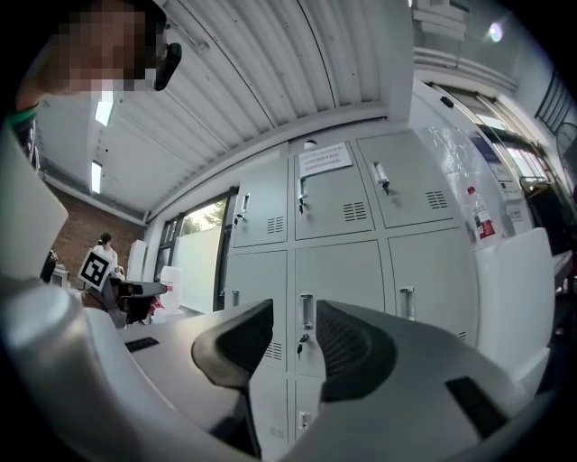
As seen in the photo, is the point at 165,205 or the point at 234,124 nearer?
the point at 234,124

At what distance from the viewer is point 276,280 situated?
0.45m

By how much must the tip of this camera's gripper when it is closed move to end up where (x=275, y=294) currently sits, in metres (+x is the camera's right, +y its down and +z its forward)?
(-0.047, 0.154, 0.333)

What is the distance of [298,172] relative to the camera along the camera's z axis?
56.4 centimetres

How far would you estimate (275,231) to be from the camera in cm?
51.7

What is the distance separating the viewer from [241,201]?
2.156ft

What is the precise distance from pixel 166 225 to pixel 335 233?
14.069 ft

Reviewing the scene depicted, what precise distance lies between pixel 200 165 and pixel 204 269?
1.63 metres

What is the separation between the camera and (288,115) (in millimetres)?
1259

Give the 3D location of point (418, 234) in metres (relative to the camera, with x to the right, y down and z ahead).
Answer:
(0.377, 0.001, 0.317)

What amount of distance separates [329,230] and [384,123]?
1502mm

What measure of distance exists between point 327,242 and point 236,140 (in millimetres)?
1856

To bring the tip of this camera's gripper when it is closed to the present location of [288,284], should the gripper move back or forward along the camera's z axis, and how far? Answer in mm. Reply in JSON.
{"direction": "forward", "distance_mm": 326}

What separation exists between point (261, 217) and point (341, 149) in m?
0.46

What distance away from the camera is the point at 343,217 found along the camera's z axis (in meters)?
0.43

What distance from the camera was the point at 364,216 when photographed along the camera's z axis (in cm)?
40.2

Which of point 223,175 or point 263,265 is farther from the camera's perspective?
point 223,175

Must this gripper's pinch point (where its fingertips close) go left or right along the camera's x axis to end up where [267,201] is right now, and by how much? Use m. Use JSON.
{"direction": "left", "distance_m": 0.098}

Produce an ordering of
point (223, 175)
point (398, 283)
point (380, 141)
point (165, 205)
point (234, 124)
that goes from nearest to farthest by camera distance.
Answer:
point (398, 283)
point (380, 141)
point (234, 124)
point (223, 175)
point (165, 205)

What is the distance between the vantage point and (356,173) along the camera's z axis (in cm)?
45.6

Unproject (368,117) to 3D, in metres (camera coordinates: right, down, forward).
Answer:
(0.787, -1.191, 1.035)

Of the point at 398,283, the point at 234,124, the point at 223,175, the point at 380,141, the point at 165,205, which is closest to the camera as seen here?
the point at 398,283

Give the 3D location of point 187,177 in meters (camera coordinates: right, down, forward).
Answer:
(-1.893, -1.027, 2.018)

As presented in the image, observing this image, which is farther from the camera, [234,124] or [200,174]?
[200,174]

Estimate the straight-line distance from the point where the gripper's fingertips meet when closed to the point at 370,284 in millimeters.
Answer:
336

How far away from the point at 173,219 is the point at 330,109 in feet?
12.82

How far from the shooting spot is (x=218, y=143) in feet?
4.95
